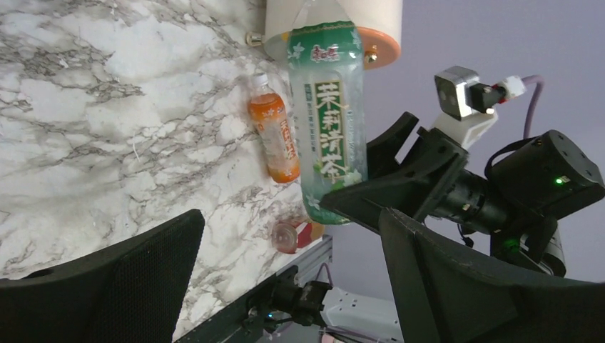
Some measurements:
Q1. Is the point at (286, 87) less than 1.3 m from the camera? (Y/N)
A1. Y

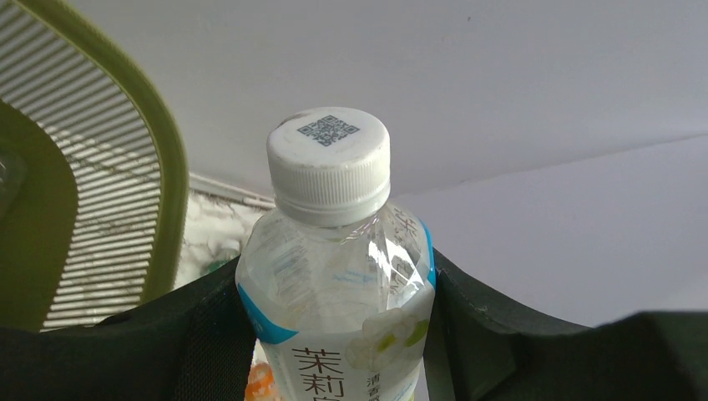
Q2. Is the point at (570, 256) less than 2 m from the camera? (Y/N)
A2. Y

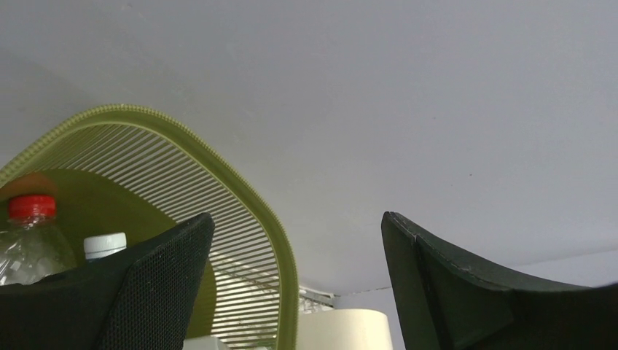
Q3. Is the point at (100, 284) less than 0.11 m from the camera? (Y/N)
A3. Y

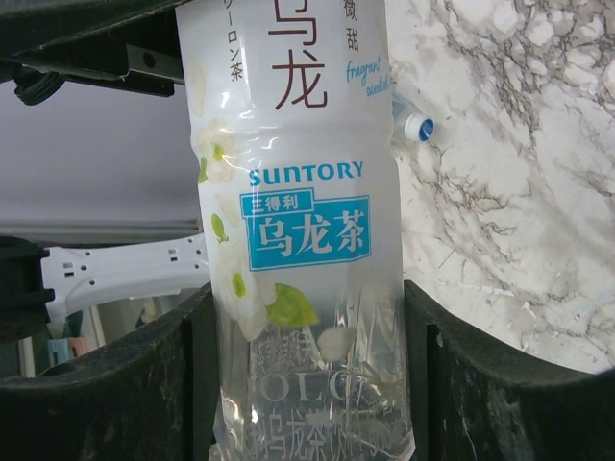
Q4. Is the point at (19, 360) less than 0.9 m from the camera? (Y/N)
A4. N

